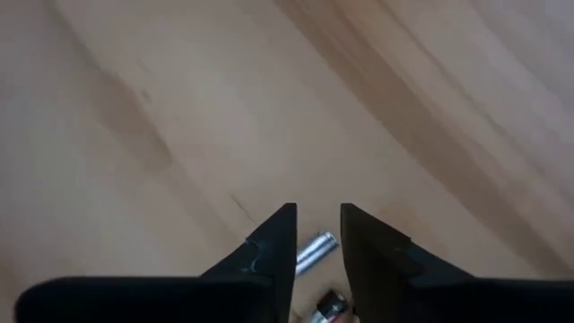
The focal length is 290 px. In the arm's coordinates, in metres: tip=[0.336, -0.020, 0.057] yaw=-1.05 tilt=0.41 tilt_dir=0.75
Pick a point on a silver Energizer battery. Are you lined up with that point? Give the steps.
Silver Energizer battery: at (321, 245)
Where the gripper would land: (317, 199)
Offset right in the picture ≈ 0.003 m
Offset up in the picture ≈ -0.026 m
Picture right, in the arm's axes = (cos(yaw), sin(yaw)) = (cos(-1.05), sin(-1.05)) = (0.498, -0.867)
Picture up, in the arm's axes = (-sin(yaw), cos(yaw)) = (0.867, 0.498)
Move = offset right × picture right + offset up × picture up = 0.003 × (0.498, -0.867) + (-0.026) × (0.867, 0.498) = (-0.021, -0.016) m
Target = tip + move = (0.336, -0.020) + (-0.021, -0.016) = (0.315, -0.036) m
Distance to move = √((-0.021)² + (-0.016)²) = 0.026 m
Lined up (within 0.02 m)? 0.026 ≥ 0.02, so no
